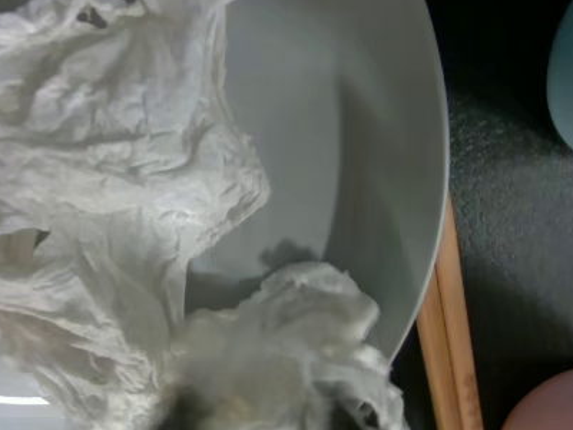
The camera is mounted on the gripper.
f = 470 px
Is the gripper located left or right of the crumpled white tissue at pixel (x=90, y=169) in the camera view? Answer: right
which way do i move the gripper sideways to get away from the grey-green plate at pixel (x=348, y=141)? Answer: left
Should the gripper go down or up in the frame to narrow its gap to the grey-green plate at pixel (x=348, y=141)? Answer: up
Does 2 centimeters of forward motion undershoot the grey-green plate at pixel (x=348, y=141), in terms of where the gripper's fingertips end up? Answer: yes
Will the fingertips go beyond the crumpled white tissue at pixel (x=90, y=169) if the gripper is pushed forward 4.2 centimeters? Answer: yes
